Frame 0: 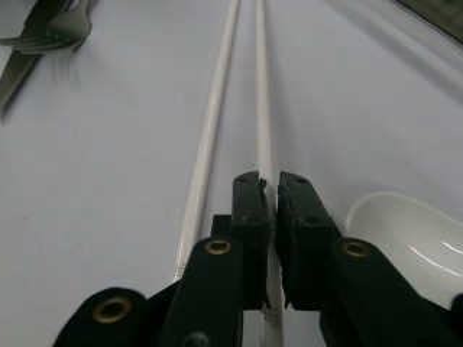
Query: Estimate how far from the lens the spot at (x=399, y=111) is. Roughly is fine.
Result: About 15 centimetres from the camera.
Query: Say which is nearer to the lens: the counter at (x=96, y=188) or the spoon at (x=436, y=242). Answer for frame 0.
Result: The nearer one is the spoon.
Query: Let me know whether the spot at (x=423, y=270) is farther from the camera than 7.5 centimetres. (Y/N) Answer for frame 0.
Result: Y.
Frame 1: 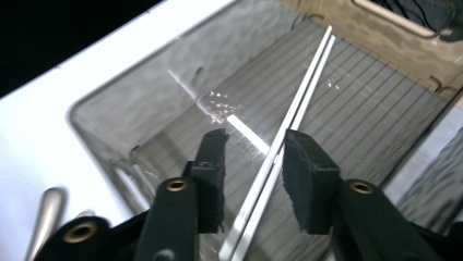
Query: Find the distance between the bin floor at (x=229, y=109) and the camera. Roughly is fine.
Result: Somewhere near 22 centimetres.
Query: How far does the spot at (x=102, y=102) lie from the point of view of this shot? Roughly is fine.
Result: It's 16 centimetres away.
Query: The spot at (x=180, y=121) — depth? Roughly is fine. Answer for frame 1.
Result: Roughly 22 centimetres.
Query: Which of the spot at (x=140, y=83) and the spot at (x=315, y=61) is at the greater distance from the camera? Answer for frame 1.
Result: That would be the spot at (x=315, y=61).
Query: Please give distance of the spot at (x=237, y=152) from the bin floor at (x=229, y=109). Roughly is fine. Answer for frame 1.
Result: I get 4 centimetres.
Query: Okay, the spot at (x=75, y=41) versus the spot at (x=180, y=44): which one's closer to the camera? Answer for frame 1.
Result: The spot at (x=180, y=44) is in front.
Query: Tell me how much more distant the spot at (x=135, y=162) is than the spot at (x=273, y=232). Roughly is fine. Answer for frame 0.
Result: The gap is 6 centimetres.
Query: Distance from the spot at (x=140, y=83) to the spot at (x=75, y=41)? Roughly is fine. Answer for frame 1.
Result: About 19 centimetres, straight-line.
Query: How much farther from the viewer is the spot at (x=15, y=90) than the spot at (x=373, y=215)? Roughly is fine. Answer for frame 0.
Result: Around 6 centimetres deeper.
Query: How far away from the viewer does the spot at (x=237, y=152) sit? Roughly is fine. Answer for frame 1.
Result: It's roughly 20 centimetres from the lens.
